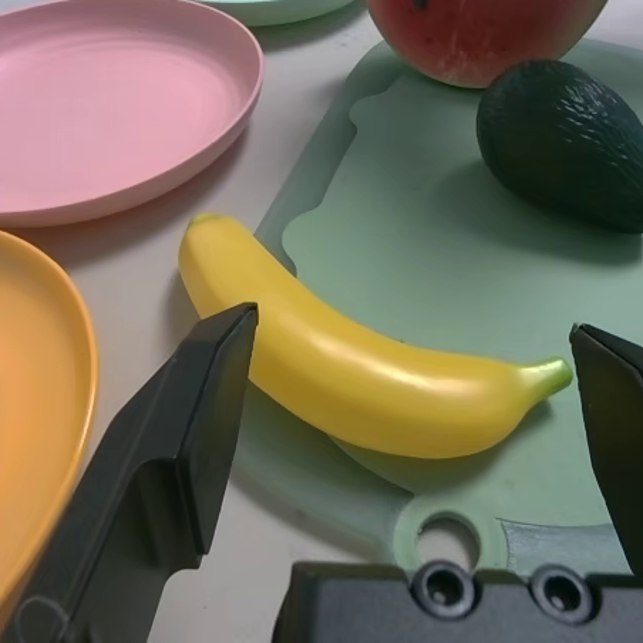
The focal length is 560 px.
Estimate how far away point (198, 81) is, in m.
0.336
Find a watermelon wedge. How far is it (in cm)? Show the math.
Position in the image: (492, 17)
Edges: (373, 17), (585, 32)
Span in pixels = sqrt((585 - 373)**2 + (32 - 17)**2) = 213 px
Actual span ~ 11.6 cm
Distance from the camera = focal length * actual span / span in pixels = 560 * 11.6 / 213 = 30.5 cm
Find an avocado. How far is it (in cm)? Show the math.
Position in the image: (562, 141)
Edges: (555, 209), (600, 83)
Span in pixels = sqrt((600 - 555)**2 + (209 - 83)**2) = 134 px
Actual span ~ 5.6 cm
Distance from the camera = focal length * actual span / span in pixels = 560 * 5.6 / 134 = 23.4 cm
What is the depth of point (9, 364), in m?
0.215
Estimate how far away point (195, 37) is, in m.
0.352
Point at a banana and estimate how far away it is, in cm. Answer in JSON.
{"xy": [386, 394], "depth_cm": 17.0}
